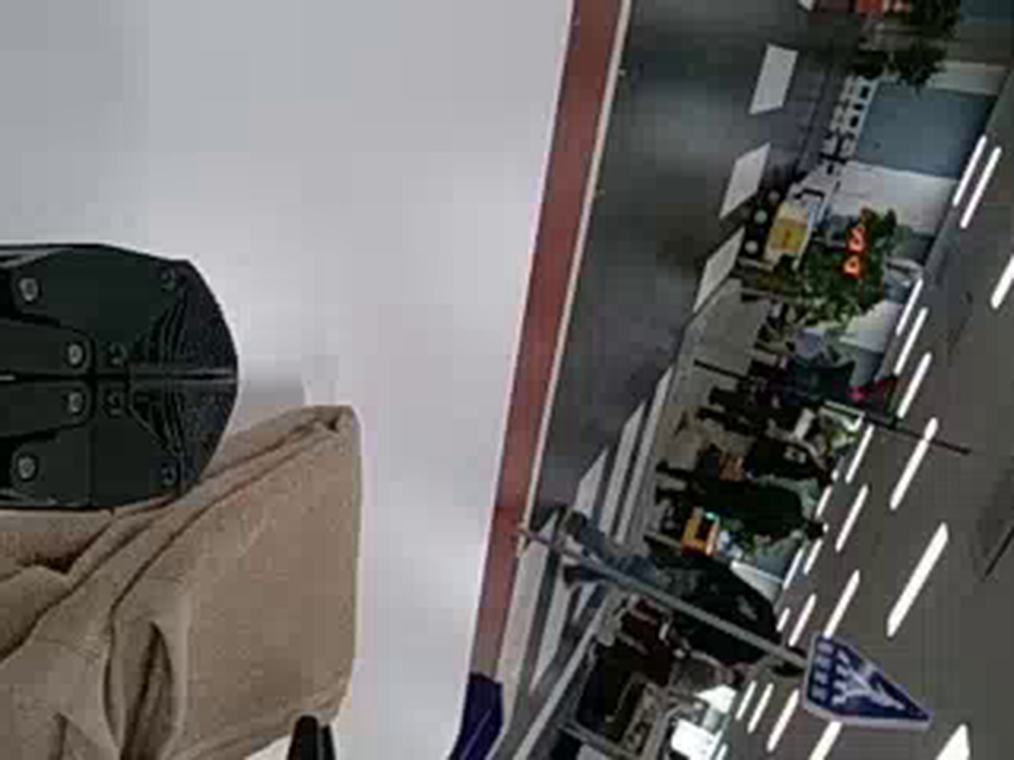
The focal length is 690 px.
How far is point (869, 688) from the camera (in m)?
2.98
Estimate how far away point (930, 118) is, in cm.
1008.8
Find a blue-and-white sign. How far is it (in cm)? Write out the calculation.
Location: (850, 695)
Opposite edges: (806, 674), (909, 695)
Size in pixels = √((909 - 806)² + (695 - 674)²) = 105 px
True size ≈ 43.3 cm
Depth = focal length · true size / size in pixels = 690 · 43.3 / 105 = 284.5 cm
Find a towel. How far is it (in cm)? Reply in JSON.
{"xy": [141, 628], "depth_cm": 25.4}
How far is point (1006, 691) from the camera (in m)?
4.06
